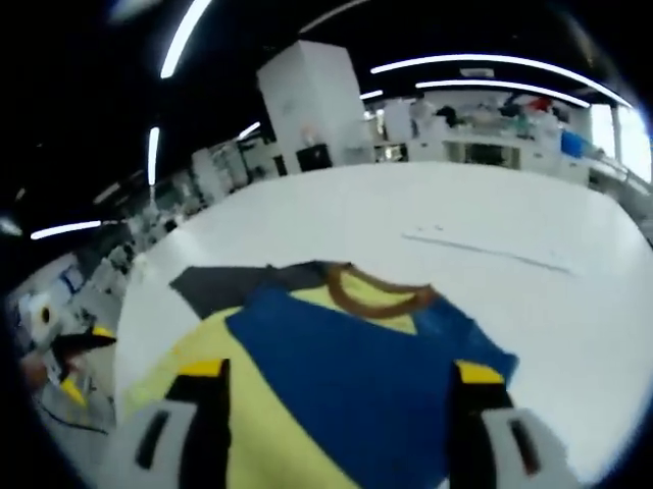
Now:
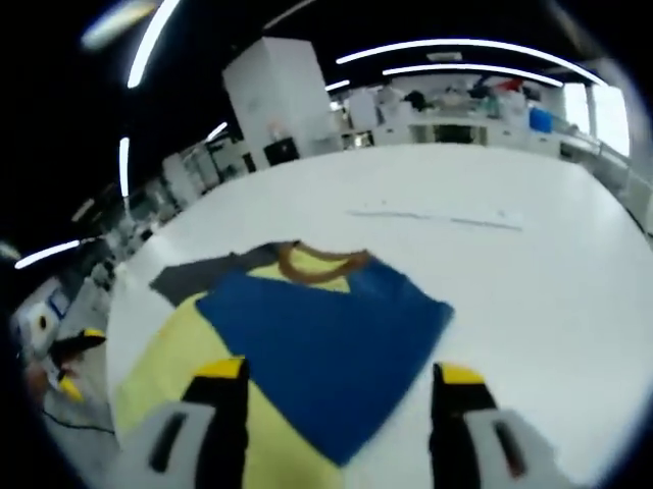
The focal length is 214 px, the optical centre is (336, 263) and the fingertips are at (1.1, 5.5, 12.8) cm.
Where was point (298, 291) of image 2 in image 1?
[353, 325]
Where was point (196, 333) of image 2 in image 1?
[226, 356]
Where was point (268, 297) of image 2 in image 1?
[316, 326]
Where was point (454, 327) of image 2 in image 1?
[519, 377]
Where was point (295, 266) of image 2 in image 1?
[348, 293]
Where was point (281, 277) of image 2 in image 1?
[332, 305]
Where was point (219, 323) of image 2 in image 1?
[254, 347]
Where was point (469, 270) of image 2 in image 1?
[530, 315]
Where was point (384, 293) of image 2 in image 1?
[450, 338]
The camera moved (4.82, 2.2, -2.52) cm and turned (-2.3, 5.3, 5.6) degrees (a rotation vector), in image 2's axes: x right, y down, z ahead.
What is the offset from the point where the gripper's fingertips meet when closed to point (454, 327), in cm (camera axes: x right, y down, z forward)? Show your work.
In image 1: (519, 377)
Lens distortion: too large to triangulate
Depth ≈ 15.6 cm
Right of the camera ≈ 10.0 cm
Down from the camera ≈ 5.5 cm
From the fingertips = (right, down, depth) − fingertips = (10.0, 5.5, 15.6) − (1.1, 5.5, 12.8) = (8.9, 0.0, 2.8) cm
Between the fingers? no
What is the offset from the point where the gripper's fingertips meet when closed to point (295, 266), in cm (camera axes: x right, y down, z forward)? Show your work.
In image 1: (348, 293)
Lens distortion: small
With the camera's turn undone = (348, 293) rotated by (2.3, -5.3, -5.6) degrees = (331, 284)
Shift in x = 331 − 295 = 36 px
Pixels from centre = 331 − 336 = -5 px
Depth = (focal length × move right − pixels from centre × move ahead) / shift = (214 × 4.82 − (-5) × (-2.52)) / 36 = (1031.48 − 12.6) / 36 = 1018.88 / 36 = 28.3 cm
Right of the camera = (x − centre x) × depth / focal length = (295 − 336) × 28.3 / 214 = -5.4 cm
Down from the camera = (y − centre y) × depth / focal length = (266 − 263) × 28.3 / 214 = 0.4 cm
From the fingertips = (right, down, depth) − fingertips = (-5.4, 0.4, 28.3) − (1.1, 5.5, 12.8) = (-6.5, -5.1, 15.5) cm
Between the fingers? no
